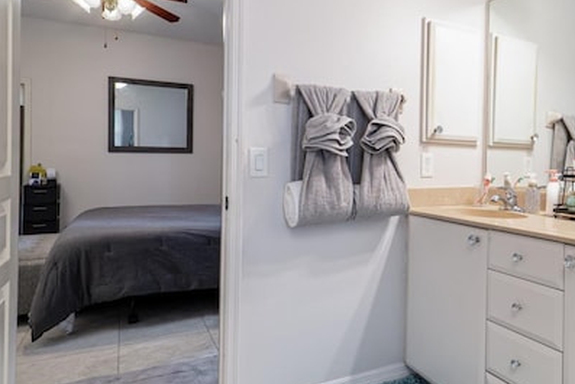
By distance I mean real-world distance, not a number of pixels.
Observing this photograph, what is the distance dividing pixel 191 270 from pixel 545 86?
96.8 inches

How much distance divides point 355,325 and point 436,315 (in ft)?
1.26

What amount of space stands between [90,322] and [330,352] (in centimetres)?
186

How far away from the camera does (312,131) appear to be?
1.66 m

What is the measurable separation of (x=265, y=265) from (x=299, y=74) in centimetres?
81

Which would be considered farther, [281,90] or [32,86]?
[32,86]

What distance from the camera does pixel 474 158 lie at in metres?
2.12

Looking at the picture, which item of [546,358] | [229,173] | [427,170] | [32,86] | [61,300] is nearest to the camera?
[546,358]

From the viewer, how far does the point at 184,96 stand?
5.17 meters

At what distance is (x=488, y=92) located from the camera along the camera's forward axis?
6.78 ft

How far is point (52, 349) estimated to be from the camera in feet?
8.69

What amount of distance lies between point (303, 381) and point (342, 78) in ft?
4.42

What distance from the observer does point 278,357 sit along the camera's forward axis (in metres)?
1.84

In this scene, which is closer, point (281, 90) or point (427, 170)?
point (281, 90)

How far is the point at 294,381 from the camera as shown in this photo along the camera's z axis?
188 centimetres

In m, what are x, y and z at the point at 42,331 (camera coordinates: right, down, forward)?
(-1.33, 0.76, 2.65)

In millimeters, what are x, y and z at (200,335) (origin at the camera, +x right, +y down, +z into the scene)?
(-512, 882, 2786)

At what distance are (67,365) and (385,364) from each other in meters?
1.64

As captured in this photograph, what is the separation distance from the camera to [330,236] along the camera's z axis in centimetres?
188

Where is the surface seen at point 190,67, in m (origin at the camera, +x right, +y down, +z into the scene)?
(-1.12, -1.50, 5.16)

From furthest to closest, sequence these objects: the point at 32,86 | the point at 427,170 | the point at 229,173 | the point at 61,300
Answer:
the point at 32,86 > the point at 61,300 > the point at 427,170 > the point at 229,173

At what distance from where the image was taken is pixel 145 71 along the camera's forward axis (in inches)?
197

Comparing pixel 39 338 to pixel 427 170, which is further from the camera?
pixel 39 338
